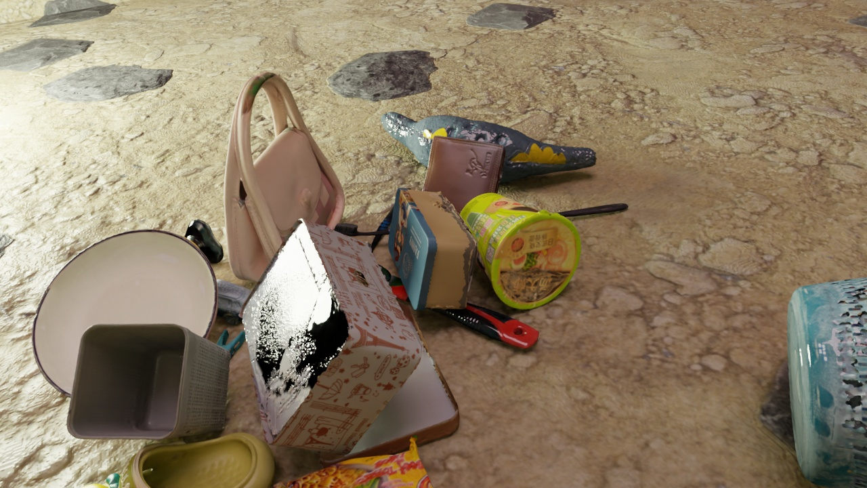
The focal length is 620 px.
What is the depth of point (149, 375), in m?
0.497
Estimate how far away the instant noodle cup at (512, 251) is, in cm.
71.0
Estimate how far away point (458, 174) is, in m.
0.813
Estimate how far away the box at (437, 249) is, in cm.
69.6
